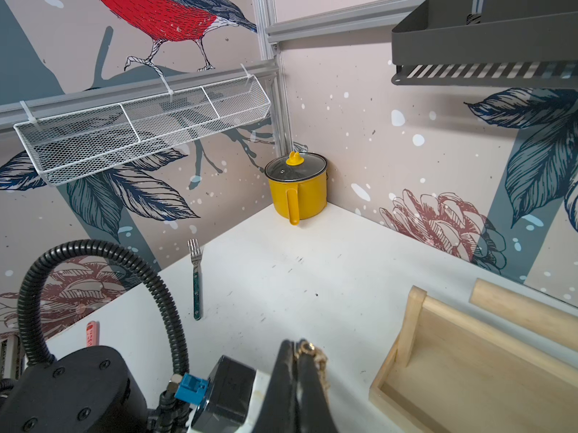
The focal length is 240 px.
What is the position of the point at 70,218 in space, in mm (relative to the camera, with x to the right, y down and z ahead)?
(-439, 4, 498)

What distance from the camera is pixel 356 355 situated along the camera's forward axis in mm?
378

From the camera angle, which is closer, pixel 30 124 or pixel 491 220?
pixel 30 124

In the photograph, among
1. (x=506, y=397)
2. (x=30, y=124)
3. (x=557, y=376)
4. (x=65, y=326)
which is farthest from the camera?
(x=65, y=326)

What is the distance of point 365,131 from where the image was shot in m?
0.574

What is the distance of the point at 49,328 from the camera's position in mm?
530

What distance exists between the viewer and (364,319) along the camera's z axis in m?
0.422

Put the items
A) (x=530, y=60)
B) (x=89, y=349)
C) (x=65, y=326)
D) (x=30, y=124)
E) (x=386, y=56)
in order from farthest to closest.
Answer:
(x=65, y=326) > (x=386, y=56) > (x=30, y=124) > (x=530, y=60) > (x=89, y=349)

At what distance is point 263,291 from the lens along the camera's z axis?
1.643ft

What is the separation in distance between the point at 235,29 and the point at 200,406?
0.693 metres

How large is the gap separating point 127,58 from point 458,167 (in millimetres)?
674

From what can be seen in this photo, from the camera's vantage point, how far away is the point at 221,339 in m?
0.430

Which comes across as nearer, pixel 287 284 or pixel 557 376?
pixel 557 376

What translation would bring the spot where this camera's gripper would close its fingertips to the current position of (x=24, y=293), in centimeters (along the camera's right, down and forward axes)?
(-17.3, -0.3, 6.4)

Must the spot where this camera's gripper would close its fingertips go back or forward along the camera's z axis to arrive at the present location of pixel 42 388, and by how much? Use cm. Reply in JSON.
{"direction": "forward", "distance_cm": 6.5}

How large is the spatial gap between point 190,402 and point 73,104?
1.588ft

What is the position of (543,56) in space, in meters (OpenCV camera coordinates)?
(0.239, -0.140, 0.220)

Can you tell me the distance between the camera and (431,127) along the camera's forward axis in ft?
1.538

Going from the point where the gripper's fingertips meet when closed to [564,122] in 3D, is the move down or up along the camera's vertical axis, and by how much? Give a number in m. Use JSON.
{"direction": "up", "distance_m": 0.175}

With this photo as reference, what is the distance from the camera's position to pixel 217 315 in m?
0.470

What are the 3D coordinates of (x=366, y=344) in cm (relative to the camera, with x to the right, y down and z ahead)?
(12.5, 19.2, 38.9)

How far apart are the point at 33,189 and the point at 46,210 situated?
42 millimetres

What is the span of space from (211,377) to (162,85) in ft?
1.669

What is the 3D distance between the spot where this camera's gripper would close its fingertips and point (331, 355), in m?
0.332

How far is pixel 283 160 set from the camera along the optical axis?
67.7cm

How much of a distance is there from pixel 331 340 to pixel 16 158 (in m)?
0.606

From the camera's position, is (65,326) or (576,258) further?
(65,326)
